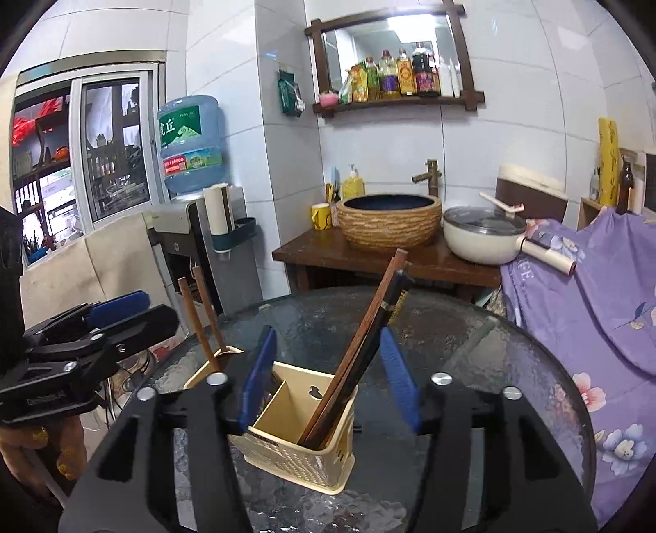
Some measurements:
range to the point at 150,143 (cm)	84.1
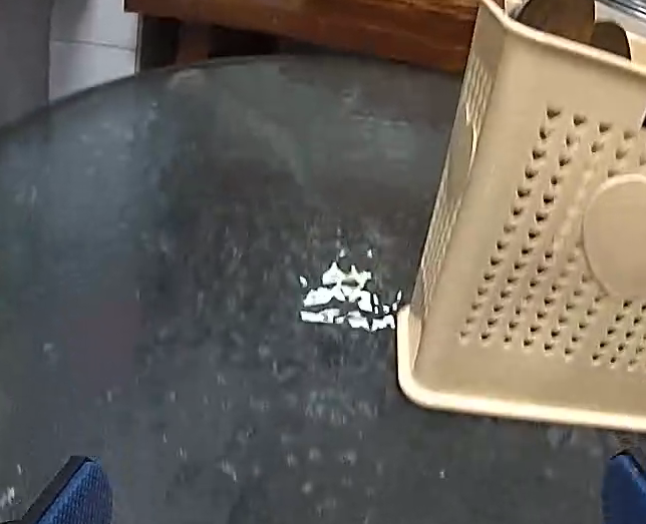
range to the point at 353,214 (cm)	36.8
